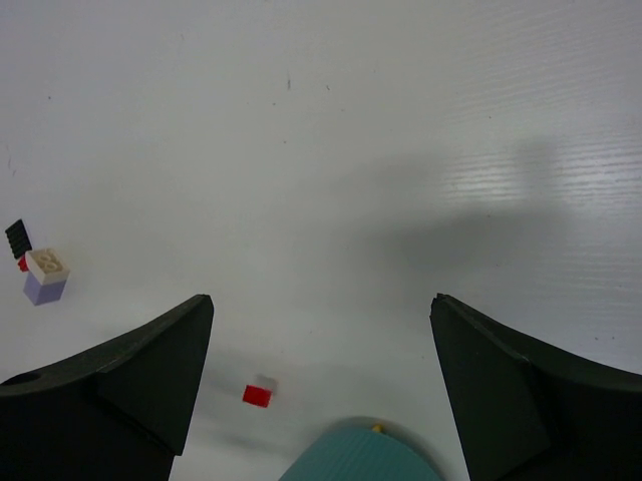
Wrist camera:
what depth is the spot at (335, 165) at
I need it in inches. It's about 13.0 inches away.
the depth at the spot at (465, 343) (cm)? Estimated at 11.3 centimetres.
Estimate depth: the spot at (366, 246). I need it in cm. It's about 32.7 centimetres away.
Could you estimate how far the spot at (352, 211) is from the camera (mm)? It's roughly 329 millimetres from the lens.
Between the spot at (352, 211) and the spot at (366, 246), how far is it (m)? 0.031 metres
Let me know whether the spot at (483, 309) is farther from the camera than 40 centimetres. No.
